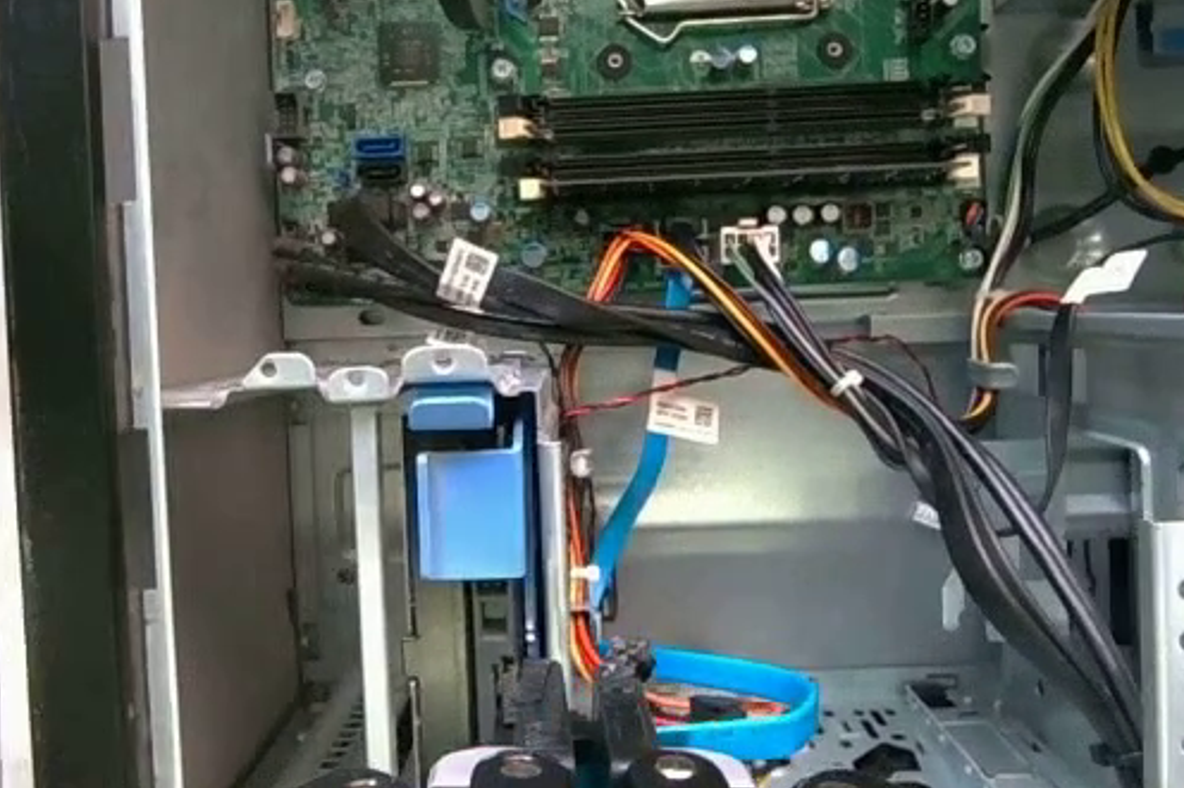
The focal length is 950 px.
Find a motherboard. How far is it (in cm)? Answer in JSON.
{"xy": [714, 13], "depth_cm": 32.5}
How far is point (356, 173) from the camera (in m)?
0.326
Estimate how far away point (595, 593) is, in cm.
27.2
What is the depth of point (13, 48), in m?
0.177
